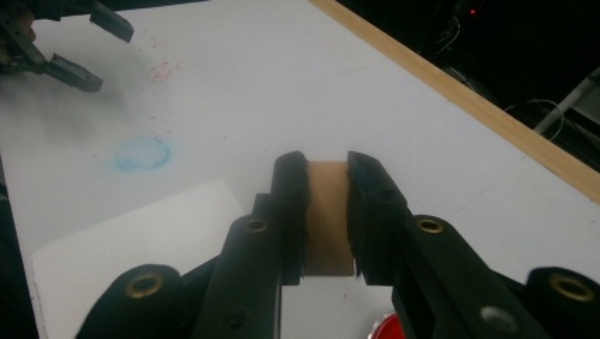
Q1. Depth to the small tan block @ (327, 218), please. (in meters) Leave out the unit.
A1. 0.095

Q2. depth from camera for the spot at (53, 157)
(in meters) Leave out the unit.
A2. 0.277

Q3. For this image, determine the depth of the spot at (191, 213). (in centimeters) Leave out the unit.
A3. 26.0

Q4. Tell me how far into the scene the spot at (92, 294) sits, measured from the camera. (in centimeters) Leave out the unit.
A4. 21.0

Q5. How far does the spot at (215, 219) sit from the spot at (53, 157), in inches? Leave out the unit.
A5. 6.4

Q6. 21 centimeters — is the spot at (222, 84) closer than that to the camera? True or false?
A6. false

